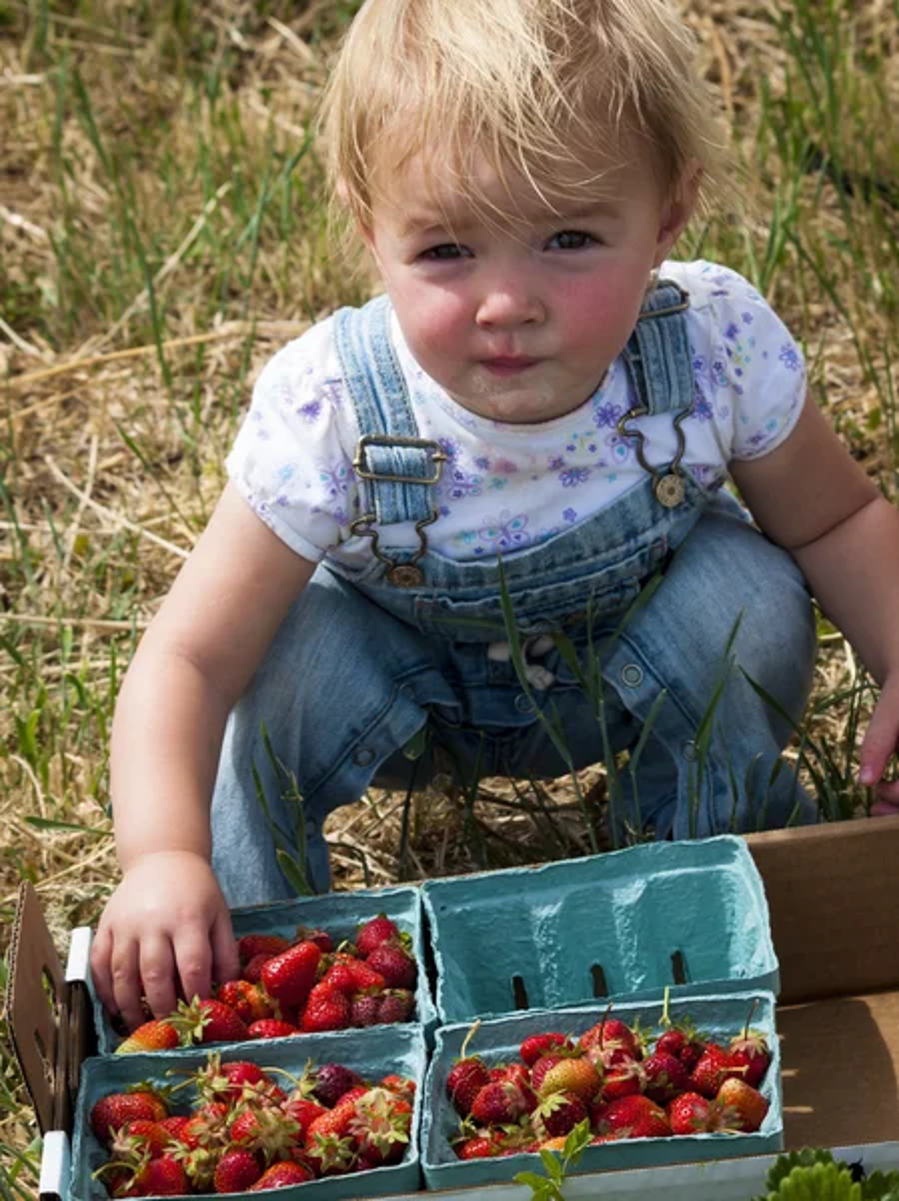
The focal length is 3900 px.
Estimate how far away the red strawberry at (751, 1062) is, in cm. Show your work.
Edges: (749, 1029), (750, 1085)
Real size ≈ 2.2 cm
Apparent size = √((750 − 749)² + (1085 − 1029)²) = 56 px
Depth = focal length × real size / apparent size = 3900 × 2.2 / 56 = 153.2 cm
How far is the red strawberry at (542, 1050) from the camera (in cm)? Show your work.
Edges: (519, 1057), (569, 1039)
Real size ≈ 2.1 cm
Apparent size = √((569 − 519)² + (1057 − 1039)²) = 53 px
Depth = focal length × real size / apparent size = 3900 × 2.1 / 53 = 154.5 cm
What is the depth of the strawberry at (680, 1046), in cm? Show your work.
Edges: (662, 1033), (701, 1057)
Real size ≈ 1.8 cm
Apparent size = √((701 − 662)² + (1057 − 1033)²) = 46 px
Depth = focal length × real size / apparent size = 3900 × 1.8 / 46 = 152.6 cm
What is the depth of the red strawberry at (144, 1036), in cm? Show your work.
Edges: (117, 1048), (178, 1043)
Real size ≈ 2.5 cm
Apparent size = √((178 − 117)² + (1048 − 1043)²) = 61 px
Depth = focal length × real size / apparent size = 3900 × 2.5 / 61 = 159.8 cm
